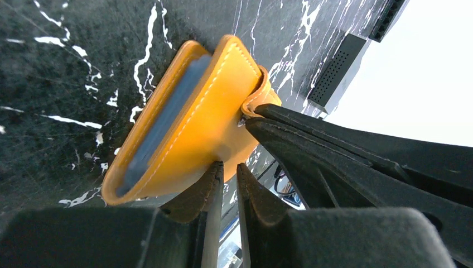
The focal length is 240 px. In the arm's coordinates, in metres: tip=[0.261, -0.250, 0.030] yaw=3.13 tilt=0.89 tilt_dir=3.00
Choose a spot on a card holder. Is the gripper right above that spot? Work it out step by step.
Card holder: at (188, 134)
Where the gripper would land: (224, 162)
Error right in the image ≈ -0.021 m
Error up in the image ≈ 0.054 m
Image right, in the arm's axes = (cos(yaw), sin(yaw)) = (cos(3.13), sin(3.13)) = (-1.000, 0.012)
Image up, in the arm's axes = (-sin(yaw), cos(yaw)) = (-0.012, -1.000)
Move = error right × image right + error up × image up = -0.021 × (-1.000, 0.012) + 0.054 × (-0.012, -1.000) = (0.020, -0.054) m
Goal = tip + move = (0.261, -0.250) + (0.020, -0.054) = (0.281, -0.304) m
Distance to move = √(0.020² + (-0.054)²) = 0.058 m
Lined up (within 0.02 m)? 0.058 ≥ 0.02, so no
